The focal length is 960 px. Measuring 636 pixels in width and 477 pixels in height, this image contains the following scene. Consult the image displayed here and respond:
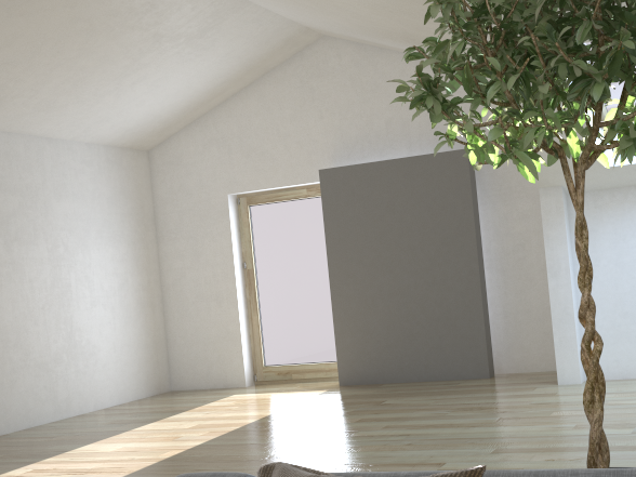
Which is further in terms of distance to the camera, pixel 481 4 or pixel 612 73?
pixel 481 4

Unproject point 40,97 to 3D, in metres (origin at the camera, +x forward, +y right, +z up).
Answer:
(8.88, -2.49, 1.26)

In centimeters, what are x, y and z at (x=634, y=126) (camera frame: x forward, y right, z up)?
(213, 71, 25)

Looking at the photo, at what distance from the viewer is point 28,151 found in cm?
947

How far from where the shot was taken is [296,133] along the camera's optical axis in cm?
1041

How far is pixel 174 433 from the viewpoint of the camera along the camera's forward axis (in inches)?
305

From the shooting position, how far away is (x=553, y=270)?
26.9ft

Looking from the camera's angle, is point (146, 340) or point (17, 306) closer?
point (17, 306)

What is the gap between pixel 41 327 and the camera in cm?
935

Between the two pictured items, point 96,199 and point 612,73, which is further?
point 96,199

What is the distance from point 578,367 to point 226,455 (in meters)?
3.32

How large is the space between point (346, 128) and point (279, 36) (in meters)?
1.17

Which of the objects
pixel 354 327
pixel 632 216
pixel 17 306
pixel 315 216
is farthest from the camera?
pixel 315 216

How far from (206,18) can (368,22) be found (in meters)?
1.64

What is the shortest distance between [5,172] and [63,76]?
1150 mm

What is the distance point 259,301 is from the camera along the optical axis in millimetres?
10863

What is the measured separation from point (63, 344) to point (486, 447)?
17.1 feet

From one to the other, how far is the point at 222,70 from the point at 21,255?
272 centimetres

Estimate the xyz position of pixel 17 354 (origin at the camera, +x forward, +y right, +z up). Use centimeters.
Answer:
(904, -276, -107)

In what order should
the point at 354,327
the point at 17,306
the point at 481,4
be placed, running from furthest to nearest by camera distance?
the point at 354,327 → the point at 17,306 → the point at 481,4

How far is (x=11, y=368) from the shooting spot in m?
8.95

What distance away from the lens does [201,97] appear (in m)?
10.4

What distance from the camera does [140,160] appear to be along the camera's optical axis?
36.3ft
